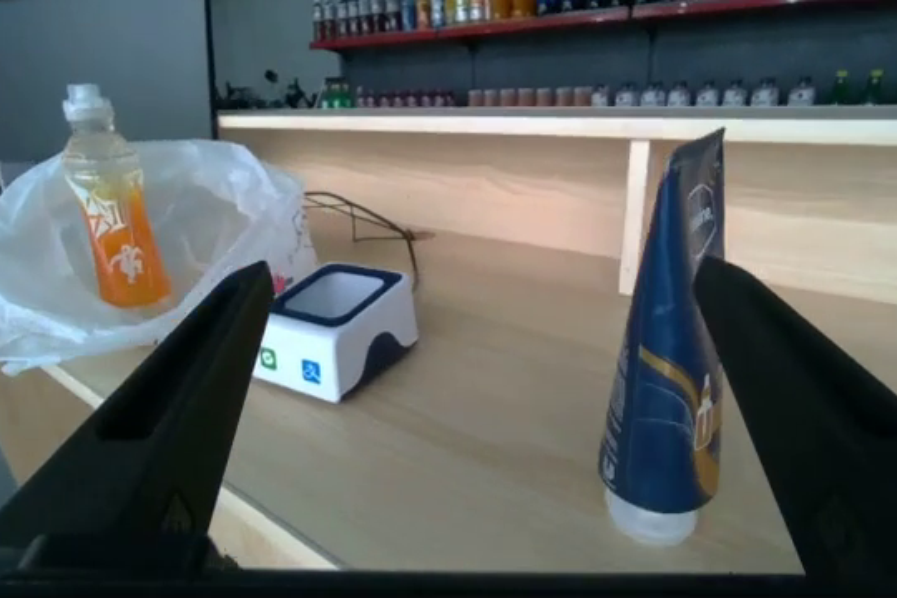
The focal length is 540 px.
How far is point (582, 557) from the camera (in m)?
0.285
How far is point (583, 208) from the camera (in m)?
0.647
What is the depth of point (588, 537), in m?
0.296
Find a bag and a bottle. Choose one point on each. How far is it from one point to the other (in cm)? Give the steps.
Bag: pixel (223, 201), depth ~ 63.9 cm
Bottle: pixel (102, 160), depth ~ 51.5 cm
Gap in the image plane ~ 6.8 cm
Depth gap = 63.9 - 51.5 = 12.4 cm
Straight-line distance = sqrt(gap in the image plane**2 + depth gap**2) = sqrt(6.8**2 + 12.4**2) = 14.1 cm
